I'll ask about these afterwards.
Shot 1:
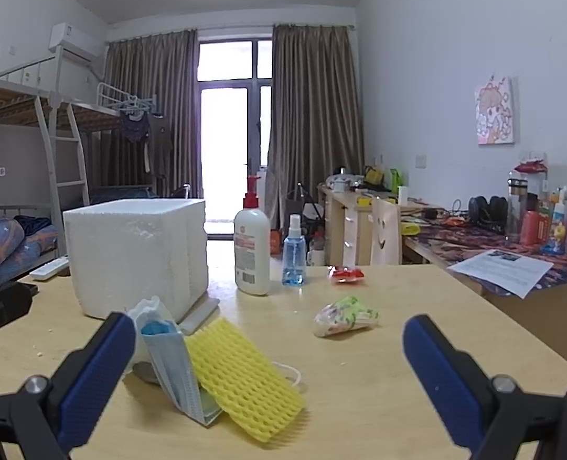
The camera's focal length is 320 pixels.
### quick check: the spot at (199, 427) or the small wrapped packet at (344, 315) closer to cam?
The spot at (199, 427)

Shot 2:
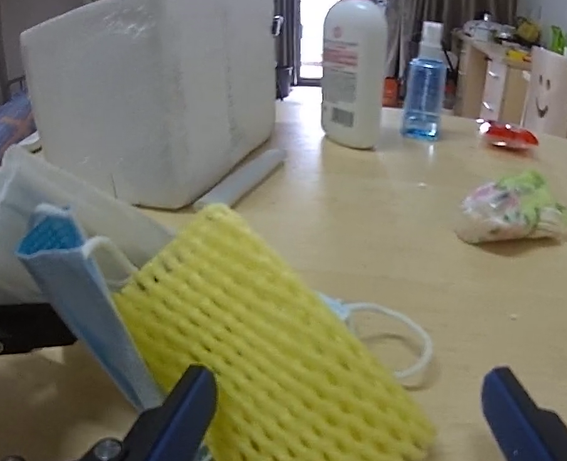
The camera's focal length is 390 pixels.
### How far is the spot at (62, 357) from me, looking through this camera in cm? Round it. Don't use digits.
Seventeen centimetres

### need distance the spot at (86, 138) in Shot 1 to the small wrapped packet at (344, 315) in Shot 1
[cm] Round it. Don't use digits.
Four hundred nine centimetres

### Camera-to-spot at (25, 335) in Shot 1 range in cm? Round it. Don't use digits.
Thirty-two centimetres

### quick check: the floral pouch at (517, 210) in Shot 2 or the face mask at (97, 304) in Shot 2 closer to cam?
The face mask

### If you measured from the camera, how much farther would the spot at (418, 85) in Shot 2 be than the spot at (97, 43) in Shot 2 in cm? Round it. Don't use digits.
Fourteen centimetres

